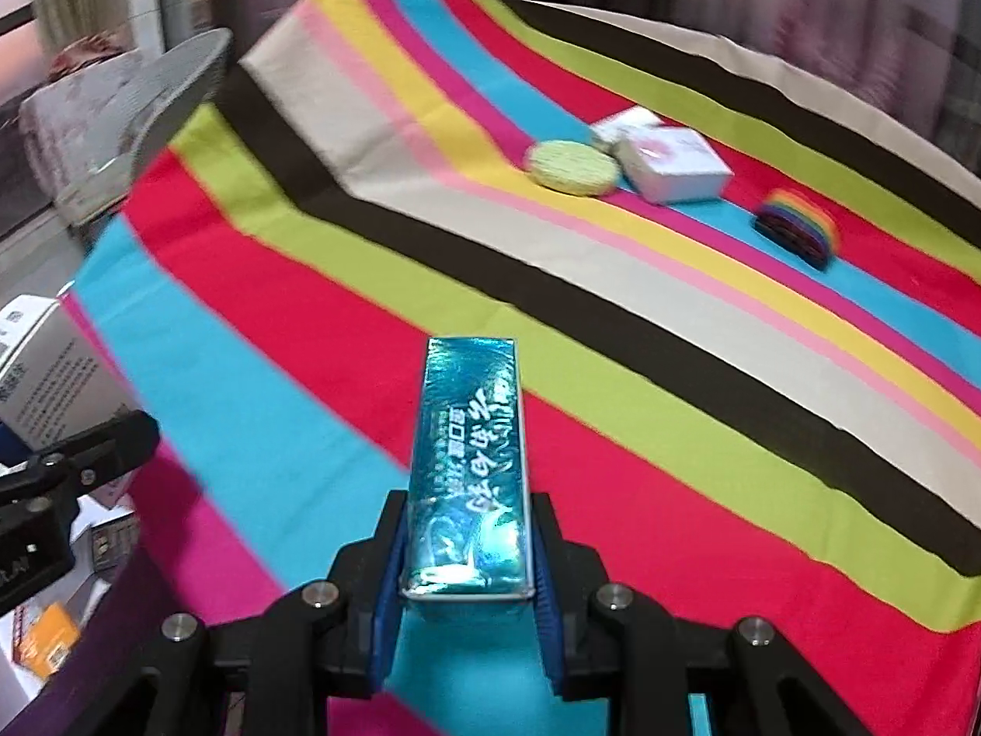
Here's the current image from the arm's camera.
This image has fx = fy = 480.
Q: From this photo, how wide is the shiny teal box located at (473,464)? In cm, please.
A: About 2.6 cm, judging by the image.
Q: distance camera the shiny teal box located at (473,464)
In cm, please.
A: Approximately 10.7 cm.
